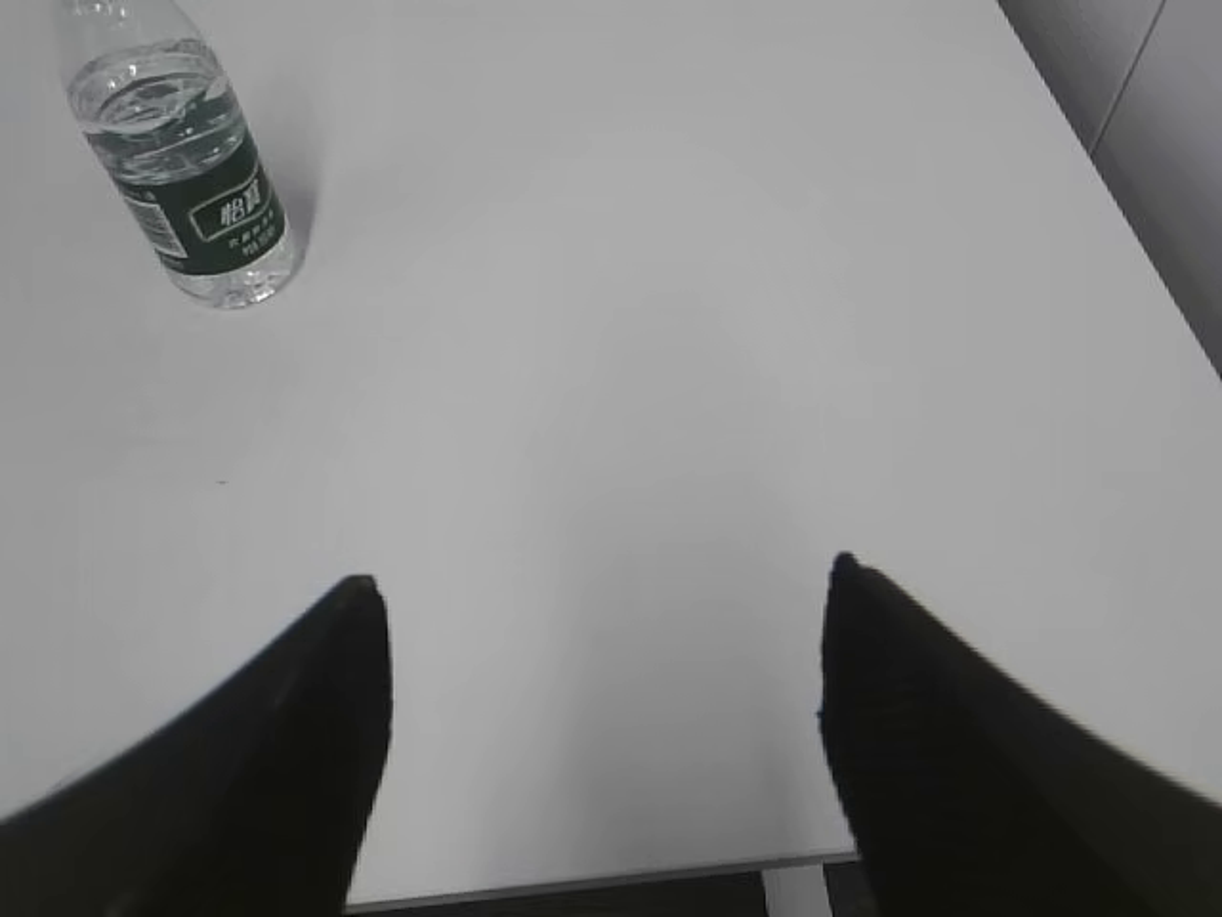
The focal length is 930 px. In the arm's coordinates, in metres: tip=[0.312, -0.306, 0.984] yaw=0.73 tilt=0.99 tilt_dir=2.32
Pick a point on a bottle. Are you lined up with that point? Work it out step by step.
Bottle: pixel (149, 94)
Going straight down, the gripper lands at: (615, 863)
Offset right in the picture ≈ -0.174 m
Offset up in the picture ≈ 0.259 m
Picture right, in the arm's axes = (cos(yaw), sin(yaw)) = (cos(0.73), sin(0.73)) = (0.745, 0.667)
Picture up, in the arm's axes = (-sin(yaw), cos(yaw)) = (-0.667, 0.745)
Move = offset right * picture right + offset up * picture up = -0.174 * (0.745, 0.667) + 0.259 * (-0.667, 0.745) = (-0.302, 0.077) m
New position = tip + move = (0.312, -0.306) + (-0.302, 0.077) = (0.010, -0.229) m
Distance to move = sqrt((-0.302)^2 + 0.077^2) = 0.312 m
Lined up (within 0.02 m)? 0.312 >= 0.02, so no
